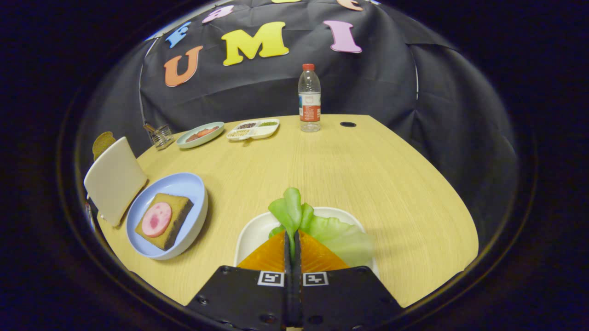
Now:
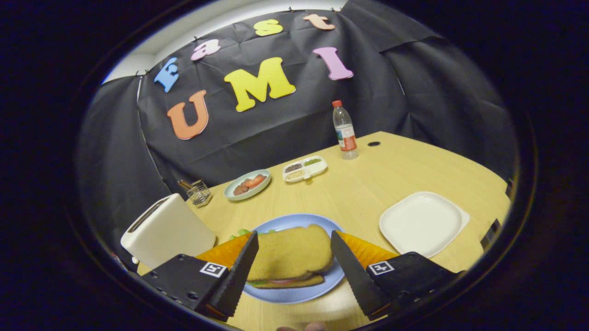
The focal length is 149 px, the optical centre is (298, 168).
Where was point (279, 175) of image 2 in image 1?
[229, 131]
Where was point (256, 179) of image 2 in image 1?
[209, 130]
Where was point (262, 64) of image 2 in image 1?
[263, 26]
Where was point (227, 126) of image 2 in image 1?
[210, 77]
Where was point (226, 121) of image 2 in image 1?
[211, 73]
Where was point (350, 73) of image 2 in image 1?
[358, 49]
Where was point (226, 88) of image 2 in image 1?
[220, 45]
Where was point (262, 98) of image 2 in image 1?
[251, 56]
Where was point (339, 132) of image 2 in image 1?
[300, 98]
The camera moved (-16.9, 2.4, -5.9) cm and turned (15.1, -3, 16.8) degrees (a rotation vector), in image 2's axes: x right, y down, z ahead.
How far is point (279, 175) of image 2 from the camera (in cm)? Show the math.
Same point in image 1: (229, 131)
Lens distortion: too large to triangulate
Estimated depth: about 61.4 cm
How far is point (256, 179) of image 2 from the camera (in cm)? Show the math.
Same point in image 1: (209, 130)
Lens distortion: too large to triangulate
Estimated depth: about 57.5 cm
